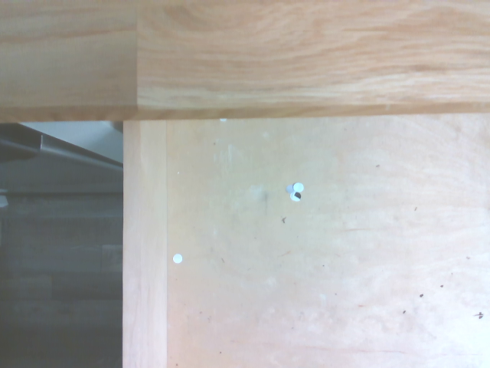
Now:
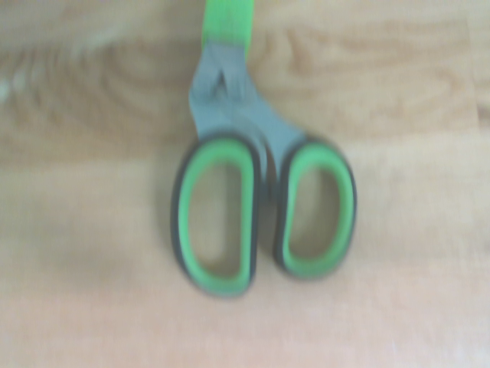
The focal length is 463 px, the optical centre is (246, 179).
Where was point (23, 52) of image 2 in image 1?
out of view
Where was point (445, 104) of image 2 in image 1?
out of view
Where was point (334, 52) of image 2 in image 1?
out of view
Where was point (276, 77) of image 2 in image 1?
out of view
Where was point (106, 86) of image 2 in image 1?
out of view
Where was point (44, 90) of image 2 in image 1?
out of view
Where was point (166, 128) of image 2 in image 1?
out of view
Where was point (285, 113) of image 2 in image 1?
out of view
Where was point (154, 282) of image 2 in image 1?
out of view
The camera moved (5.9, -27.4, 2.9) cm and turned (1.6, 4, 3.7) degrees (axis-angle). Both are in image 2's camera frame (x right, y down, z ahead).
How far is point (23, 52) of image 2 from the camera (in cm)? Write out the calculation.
Same point in image 1: out of view, so can't triangulate
Estimated depth: about 20.6 cm
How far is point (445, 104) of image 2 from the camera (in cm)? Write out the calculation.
Same point in image 1: out of view, so can't triangulate
Estimated depth: about 20.8 cm
